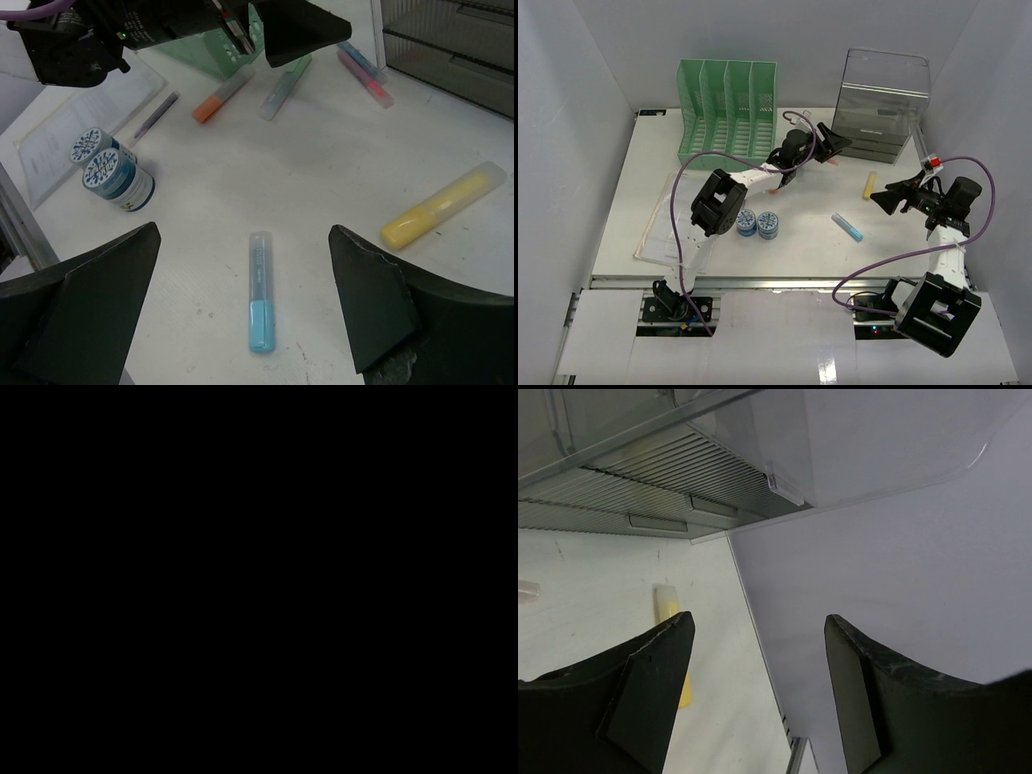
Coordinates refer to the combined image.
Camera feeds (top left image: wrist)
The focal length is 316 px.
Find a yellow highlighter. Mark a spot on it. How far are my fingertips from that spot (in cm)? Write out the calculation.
Where the fingertips would meet: at (243, 232), depth ≈ 14.9 cm
Yellow highlighter: at (445, 205), depth ≈ 27.6 cm
Ahead = object depth - fingertip depth = 27.6 - 14.9 = 12.7 cm
Right of the fingertips ≈ 17.3 cm
Down from the fingertips ≈ -1.0 cm
Distance = √(ahead² + right² + down²) = √(12.7² + 17.3² + (-1.0)²) = 21.5 cm
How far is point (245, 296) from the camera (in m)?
0.33
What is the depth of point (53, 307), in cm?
7.3
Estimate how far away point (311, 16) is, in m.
0.27
